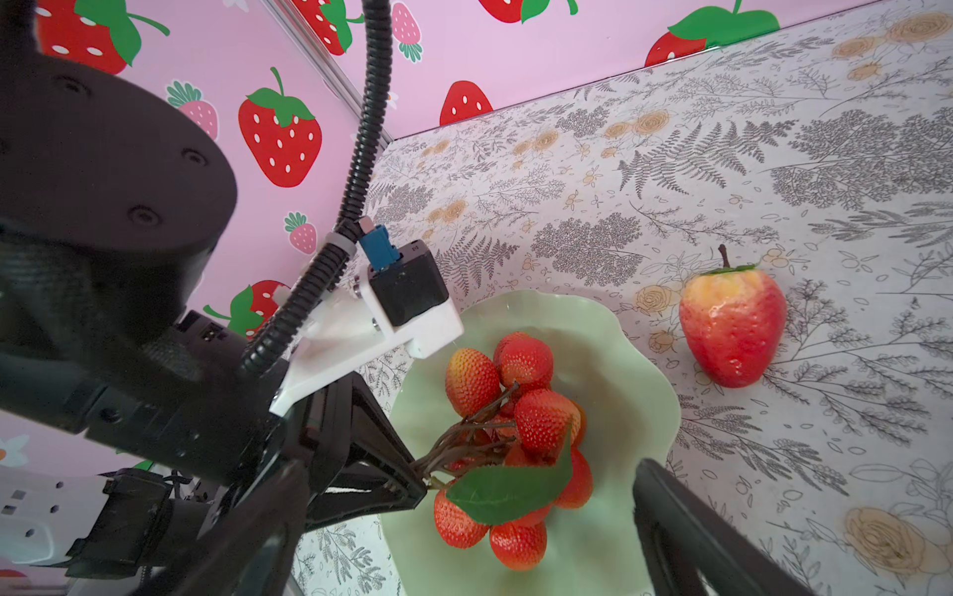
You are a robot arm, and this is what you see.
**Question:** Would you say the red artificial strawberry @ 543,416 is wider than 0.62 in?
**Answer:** yes

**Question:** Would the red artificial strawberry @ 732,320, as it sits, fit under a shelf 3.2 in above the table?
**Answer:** yes

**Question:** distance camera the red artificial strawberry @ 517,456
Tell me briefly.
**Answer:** Estimated at 7.8 in.

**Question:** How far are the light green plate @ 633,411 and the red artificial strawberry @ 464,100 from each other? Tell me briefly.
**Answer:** About 26.6 in.

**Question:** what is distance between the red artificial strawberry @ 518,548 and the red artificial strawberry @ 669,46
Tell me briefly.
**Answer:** ~23.7 in

